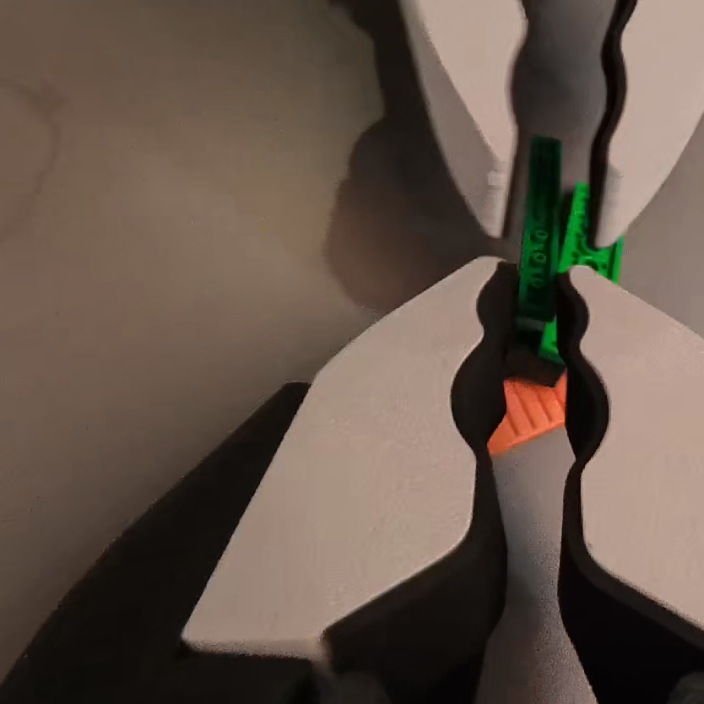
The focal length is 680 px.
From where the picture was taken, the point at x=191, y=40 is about 7.7 in away.
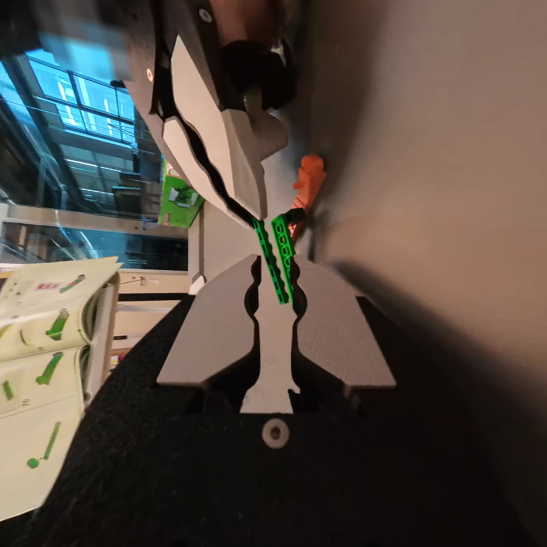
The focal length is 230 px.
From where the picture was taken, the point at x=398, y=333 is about 3.1 in away.
